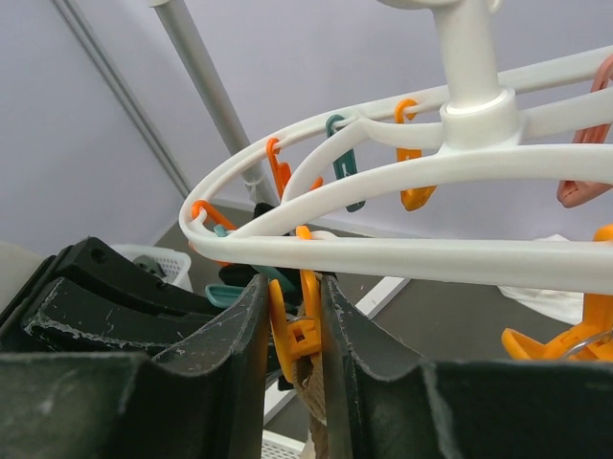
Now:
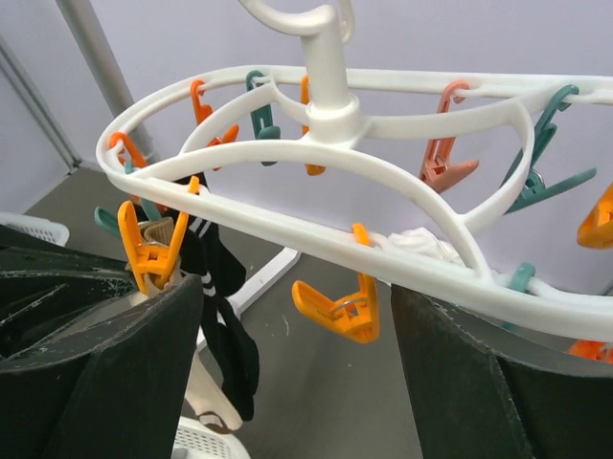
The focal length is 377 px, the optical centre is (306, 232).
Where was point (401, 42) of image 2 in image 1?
[518, 29]
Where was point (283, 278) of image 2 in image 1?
[395, 299]
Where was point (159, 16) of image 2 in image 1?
[261, 53]
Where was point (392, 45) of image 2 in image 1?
[506, 35]
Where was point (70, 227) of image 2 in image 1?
[190, 256]
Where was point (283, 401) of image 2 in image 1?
hidden
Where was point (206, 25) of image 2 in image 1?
[304, 52]
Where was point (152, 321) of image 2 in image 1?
on the gripper
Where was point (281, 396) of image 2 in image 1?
hidden
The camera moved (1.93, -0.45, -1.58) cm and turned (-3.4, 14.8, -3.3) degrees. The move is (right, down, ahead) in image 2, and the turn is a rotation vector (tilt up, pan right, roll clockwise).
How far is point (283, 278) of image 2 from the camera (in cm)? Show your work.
In image 1: (395, 299)
Lens distortion: small
Without the rotation = (395, 299) rotated by (3.4, -14.8, 3.3) degrees = (292, 277)
Disparity in x = 292 − 283 = 9 px, too small to triangulate
Estimated depth ≈ 67.5 cm
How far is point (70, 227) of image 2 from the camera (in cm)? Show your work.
In image 1: (190, 256)
Lens distortion: small
Without the rotation = (190, 256) rotated by (3.4, -14.8, 3.3) degrees = (71, 224)
Disparity in y = 224 − 227 = -3 px, too small to triangulate
Estimated depth ≈ 79.4 cm
